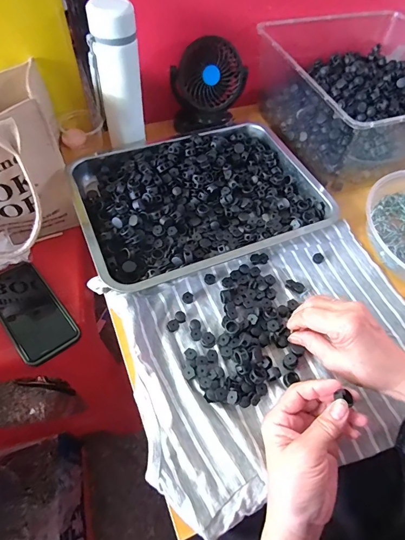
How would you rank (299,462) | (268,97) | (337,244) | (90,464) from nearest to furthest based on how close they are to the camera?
(299,462) < (337,244) < (268,97) < (90,464)

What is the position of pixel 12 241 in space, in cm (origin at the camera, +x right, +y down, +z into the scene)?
(-29.2, -4.4, 52.9)

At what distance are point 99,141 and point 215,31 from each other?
0.260m

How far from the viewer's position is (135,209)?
47.1 cm

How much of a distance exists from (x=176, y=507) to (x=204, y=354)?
0.492ft

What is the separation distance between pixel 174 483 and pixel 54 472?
396mm

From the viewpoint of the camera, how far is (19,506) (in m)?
0.563

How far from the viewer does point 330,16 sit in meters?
0.611

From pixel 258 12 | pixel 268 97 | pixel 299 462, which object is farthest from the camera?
pixel 268 97

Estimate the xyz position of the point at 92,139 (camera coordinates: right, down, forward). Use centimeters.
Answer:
(-17.9, -21.3, 56.4)

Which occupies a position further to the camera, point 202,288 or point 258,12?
point 258,12

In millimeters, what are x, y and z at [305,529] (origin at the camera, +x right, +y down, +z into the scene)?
(86, 217, 288)

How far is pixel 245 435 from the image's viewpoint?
0.352 meters

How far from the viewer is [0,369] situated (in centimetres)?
51.8

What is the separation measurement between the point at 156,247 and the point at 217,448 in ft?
0.830

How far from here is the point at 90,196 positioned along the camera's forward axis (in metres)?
0.514

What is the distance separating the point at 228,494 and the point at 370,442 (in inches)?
6.26

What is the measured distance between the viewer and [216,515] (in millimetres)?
320

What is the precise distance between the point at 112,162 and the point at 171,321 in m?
0.290

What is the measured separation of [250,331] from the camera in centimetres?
41.5

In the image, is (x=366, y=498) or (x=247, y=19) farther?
(x=247, y=19)

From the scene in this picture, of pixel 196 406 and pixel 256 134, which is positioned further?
pixel 256 134

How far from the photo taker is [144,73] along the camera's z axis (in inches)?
23.13
